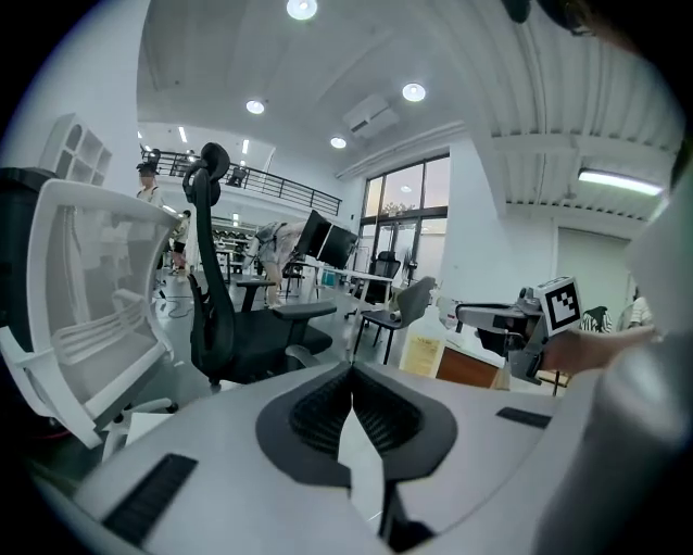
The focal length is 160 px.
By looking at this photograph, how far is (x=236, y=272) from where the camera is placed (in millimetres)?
4717

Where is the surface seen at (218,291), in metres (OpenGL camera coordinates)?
(-0.371, -0.040, -0.409)

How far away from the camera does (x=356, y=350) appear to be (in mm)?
1435

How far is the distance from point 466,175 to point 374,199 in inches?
123.49

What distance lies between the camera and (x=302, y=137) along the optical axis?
186.65 inches

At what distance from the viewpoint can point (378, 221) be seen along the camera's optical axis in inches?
206.37

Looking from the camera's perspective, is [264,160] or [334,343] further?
[264,160]

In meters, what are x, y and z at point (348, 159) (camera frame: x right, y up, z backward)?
(0.057, 4.662, -5.669)

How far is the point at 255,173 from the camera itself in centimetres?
469.7

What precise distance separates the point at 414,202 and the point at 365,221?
1862mm

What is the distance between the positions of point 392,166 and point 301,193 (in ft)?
10.759

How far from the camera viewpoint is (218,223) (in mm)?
4370

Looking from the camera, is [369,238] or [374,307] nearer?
[374,307]

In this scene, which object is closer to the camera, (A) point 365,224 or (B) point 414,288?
(B) point 414,288

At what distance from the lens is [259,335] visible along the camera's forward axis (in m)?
0.633

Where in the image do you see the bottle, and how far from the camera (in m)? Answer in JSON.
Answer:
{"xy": [424, 341], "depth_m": 0.347}

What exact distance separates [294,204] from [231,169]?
8.035 ft

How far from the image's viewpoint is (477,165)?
2725mm
